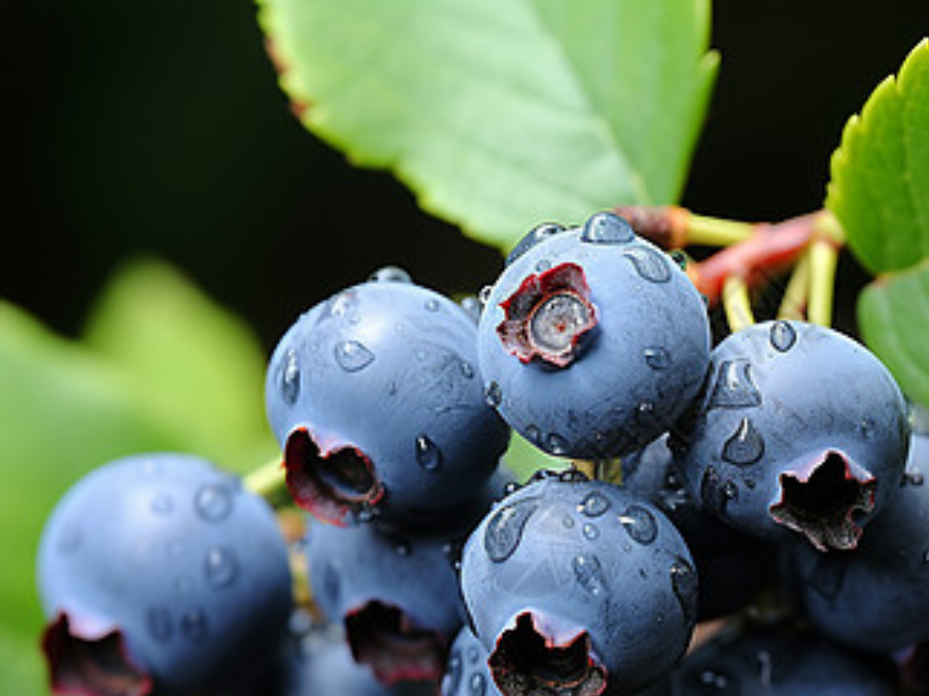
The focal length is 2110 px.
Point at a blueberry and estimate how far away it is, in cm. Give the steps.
Pixel: (160, 584)
Edge pixels: (70, 694), (240, 483)
Size in pixels = √((240 - 70)² + (694 - 483)²) = 271 px
Real size ≈ 1.7 cm
Distance from the camera = focal length · real size / size in pixels = 2110 · 1.7 / 271 = 13.2 cm
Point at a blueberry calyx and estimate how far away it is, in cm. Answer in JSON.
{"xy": [546, 668], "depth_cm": 11.8}
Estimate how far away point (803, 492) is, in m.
0.118
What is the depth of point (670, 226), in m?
0.143
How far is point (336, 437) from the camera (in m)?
0.122
